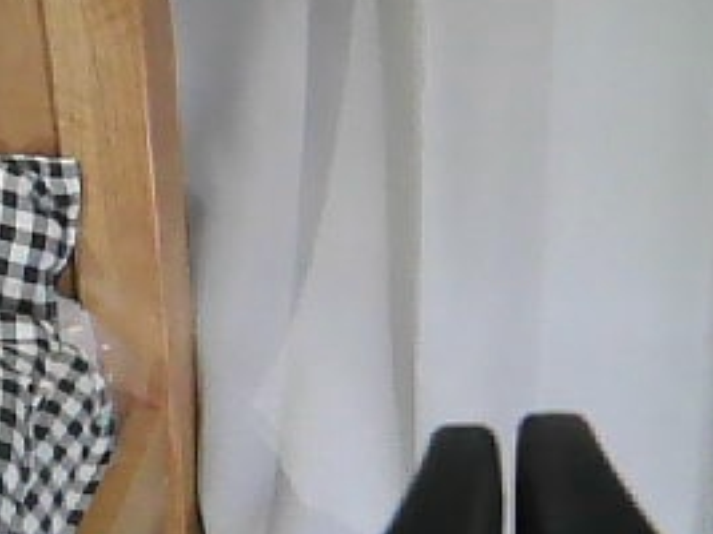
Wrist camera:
From the lens, the white curtain at <559, 49> is about 35.6 inches away.
The distance between the lens and pixel <284, 455> is 41.0 inches.
Pixel <620, 380> is at a depth of 39.5 inches.
A string stretched from pixel <570, 129> to the white curtain at <559, 49> would measure 2.3 inches.
